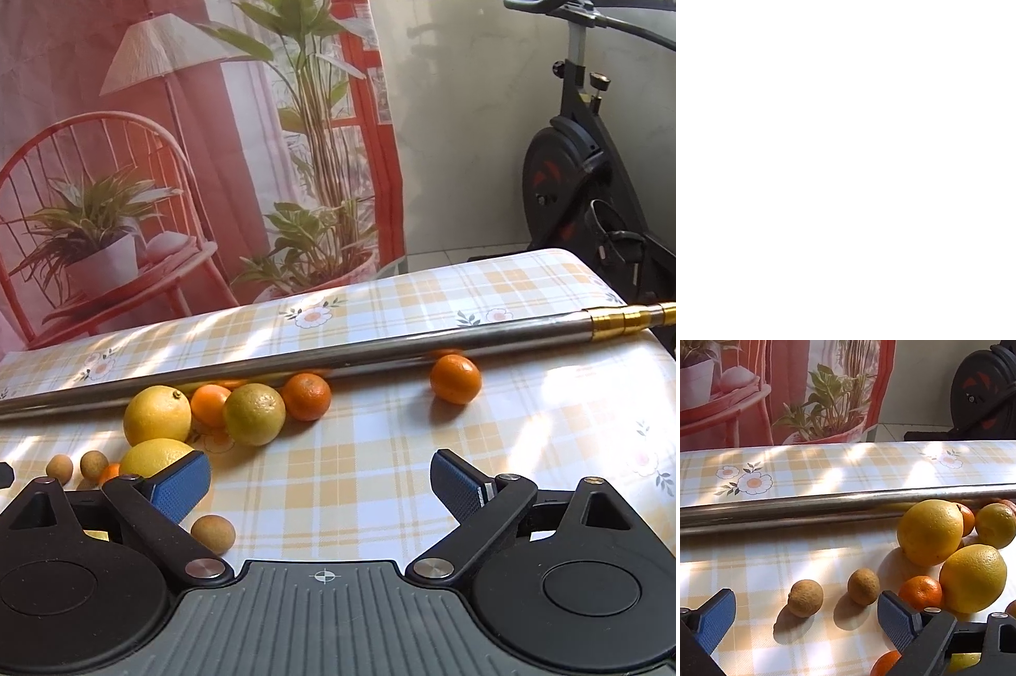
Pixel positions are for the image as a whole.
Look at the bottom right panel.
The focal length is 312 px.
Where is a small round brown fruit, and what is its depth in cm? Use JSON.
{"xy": [805, 598], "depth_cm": 21.4}
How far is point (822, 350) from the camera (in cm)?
67.5
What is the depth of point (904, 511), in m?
0.292
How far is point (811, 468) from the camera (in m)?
0.362
